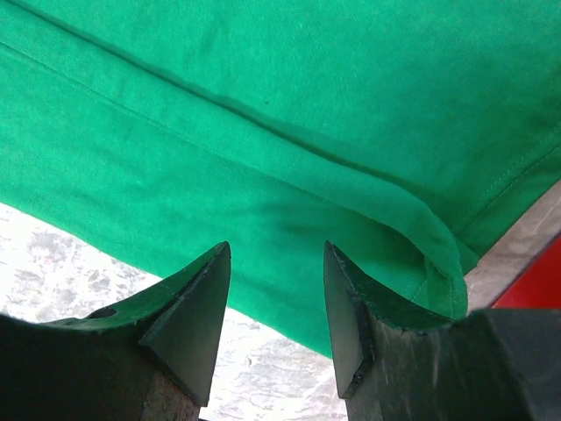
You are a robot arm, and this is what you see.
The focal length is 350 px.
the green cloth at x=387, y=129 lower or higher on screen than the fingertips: higher
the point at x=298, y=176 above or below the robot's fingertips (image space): above
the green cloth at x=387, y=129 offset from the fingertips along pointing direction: 45 mm
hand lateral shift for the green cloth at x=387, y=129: 49 mm to the right
